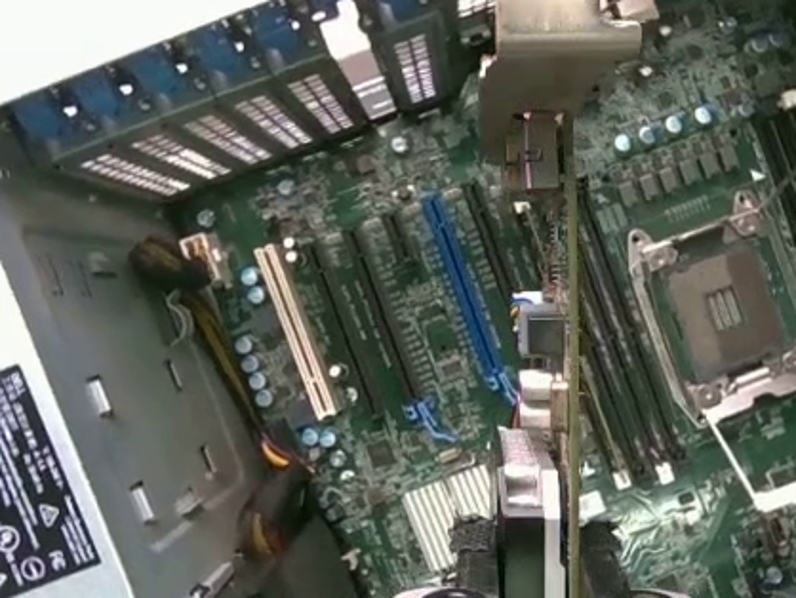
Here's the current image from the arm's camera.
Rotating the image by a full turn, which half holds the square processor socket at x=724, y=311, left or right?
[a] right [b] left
[a]
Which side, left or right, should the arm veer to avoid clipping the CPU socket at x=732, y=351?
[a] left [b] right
[a]
